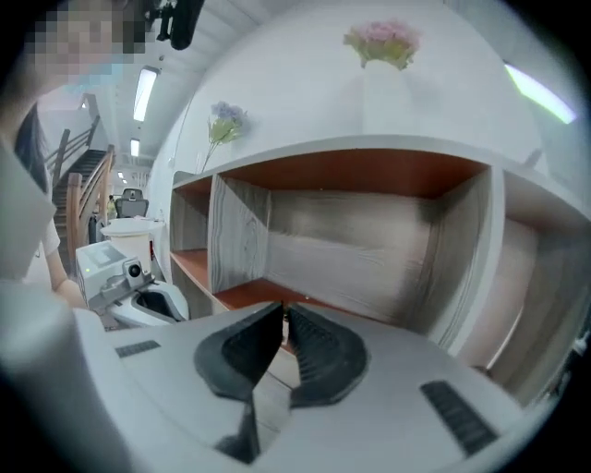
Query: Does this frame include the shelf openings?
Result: Yes.
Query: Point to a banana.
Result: No banana in view, so I can't say.
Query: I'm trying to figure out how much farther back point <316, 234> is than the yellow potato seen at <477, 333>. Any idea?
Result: I can't find the yellow potato in this picture.
